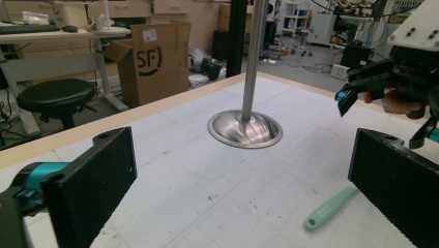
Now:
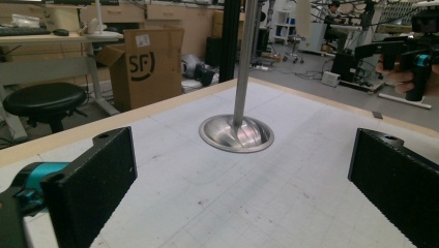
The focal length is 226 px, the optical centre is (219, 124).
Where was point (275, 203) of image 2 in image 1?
[284, 198]
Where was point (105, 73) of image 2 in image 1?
[113, 69]
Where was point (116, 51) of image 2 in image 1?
[124, 46]
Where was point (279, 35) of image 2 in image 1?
[286, 27]
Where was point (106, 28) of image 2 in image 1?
[113, 23]
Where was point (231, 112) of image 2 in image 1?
[239, 107]
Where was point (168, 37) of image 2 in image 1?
[175, 32]
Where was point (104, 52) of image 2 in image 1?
[111, 47]
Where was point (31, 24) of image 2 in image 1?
[41, 21]
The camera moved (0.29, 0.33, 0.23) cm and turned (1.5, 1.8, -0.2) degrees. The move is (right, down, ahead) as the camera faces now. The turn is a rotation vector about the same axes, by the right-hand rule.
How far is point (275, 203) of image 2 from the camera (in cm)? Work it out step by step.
Match in image 1: (284, 198)
Lens distortion: small
Corrected for the turn = (284, 198) rotated by (-1.5, -1.8, 0.2) degrees = (277, 204)
Parallax in x = 277 - 275 = 2 px, too small to triangulate
Depth by eye ~ 30.0 cm
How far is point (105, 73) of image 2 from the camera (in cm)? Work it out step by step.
Match in image 1: (113, 69)
Lens distortion: small
Corrected for the turn = (113, 69) rotated by (-1.5, -1.8, 0.2) degrees = (105, 74)
Parallax in y = 74 - 73 = 1 px, too small to triangulate
Depth by eye ~ 229.5 cm
